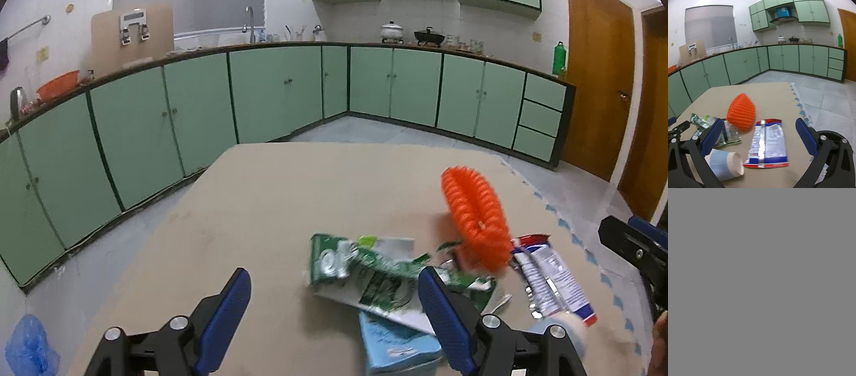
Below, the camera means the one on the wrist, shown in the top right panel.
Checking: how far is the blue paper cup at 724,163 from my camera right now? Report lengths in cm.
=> 10.1 cm, roughly.
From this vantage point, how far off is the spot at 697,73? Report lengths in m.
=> The depth is 1.161 m.
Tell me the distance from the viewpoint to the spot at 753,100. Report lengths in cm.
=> Around 34.9 cm.
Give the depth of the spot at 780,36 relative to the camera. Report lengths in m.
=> Maybe 2.063 m.
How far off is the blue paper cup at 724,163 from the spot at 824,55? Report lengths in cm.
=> About 211.0 cm, straight-line.
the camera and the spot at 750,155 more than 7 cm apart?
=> Yep
